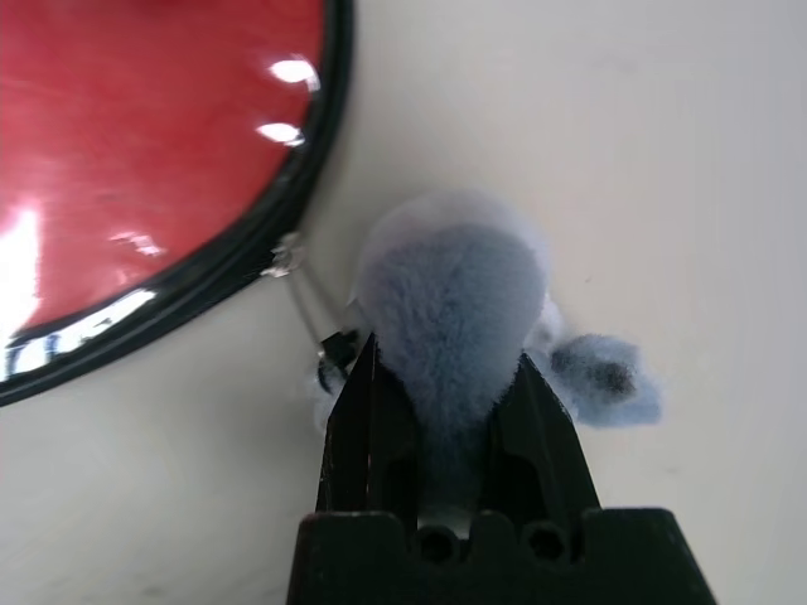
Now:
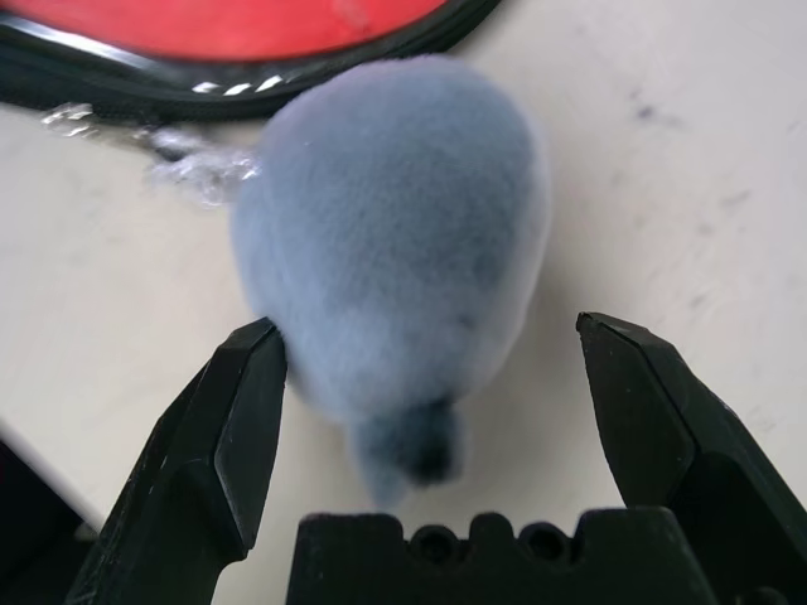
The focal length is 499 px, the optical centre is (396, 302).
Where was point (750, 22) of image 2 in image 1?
[544, 188]
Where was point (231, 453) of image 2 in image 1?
on the gripper
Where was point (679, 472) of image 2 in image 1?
on the gripper
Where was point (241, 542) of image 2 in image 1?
on the gripper
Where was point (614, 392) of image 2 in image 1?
on the gripper
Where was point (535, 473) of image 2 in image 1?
out of view
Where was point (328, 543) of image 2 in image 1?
on the gripper
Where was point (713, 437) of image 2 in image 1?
on the gripper
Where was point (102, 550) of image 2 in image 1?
on the gripper
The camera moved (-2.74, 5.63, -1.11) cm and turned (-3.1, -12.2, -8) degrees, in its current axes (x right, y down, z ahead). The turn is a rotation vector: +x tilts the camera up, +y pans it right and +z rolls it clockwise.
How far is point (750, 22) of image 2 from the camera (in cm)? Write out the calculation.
Match in image 1: (544, 188)
Lens distortion: small
Corrected for the turn = (544, 188) rotated by (3.1, 12.2, 8) degrees = (691, 179)
Parallax in y = 179 - 22 = 157 px
Pixels from centre = 179 - 302 = -123 px
Depth = (focal length * move down - pixels from centre * move ahead) / parallax = (499 * 5.63 - (-123) * (-1.11)) / 157 = (2809.37 - 136.53) / 157 = 2672.84 / 157 = 17.0 cm
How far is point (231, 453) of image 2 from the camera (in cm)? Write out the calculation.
Match in image 1: it moves with the camera, so can't triangulate
Depth ~ 8.3 cm
